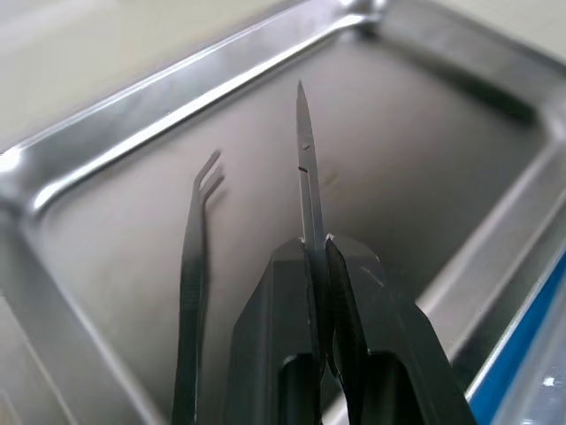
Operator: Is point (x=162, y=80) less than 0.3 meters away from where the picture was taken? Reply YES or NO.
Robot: YES.
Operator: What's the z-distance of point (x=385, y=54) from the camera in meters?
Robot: ~0.243 meters.
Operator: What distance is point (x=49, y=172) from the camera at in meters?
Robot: ~0.177 meters.
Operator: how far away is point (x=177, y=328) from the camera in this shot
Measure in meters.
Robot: ~0.144 meters.
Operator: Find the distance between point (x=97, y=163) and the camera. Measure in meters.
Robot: ~0.185 meters.
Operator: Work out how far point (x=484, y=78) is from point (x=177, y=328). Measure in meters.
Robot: ~0.241 meters.
